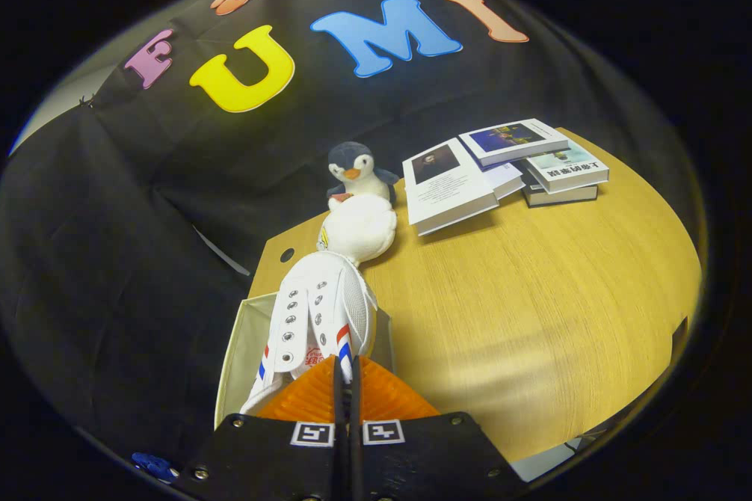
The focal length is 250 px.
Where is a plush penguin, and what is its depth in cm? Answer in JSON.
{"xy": [365, 179], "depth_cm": 53.0}
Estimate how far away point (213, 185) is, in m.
0.791
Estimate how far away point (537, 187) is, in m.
0.353
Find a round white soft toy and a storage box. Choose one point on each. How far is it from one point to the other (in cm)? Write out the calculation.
Round white soft toy: pixel (358, 230), depth ~ 47.4 cm
Storage box: pixel (252, 324), depth ~ 37.0 cm
Difference in the image plane ~ 25.8 cm
Depth difference = 47.4 - 37.0 = 10.4 cm
Distance = sqrt(difference in the image plane**2 + depth difference**2) = sqrt(25.8**2 + 10.4**2) = 27.8 cm
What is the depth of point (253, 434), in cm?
6.1
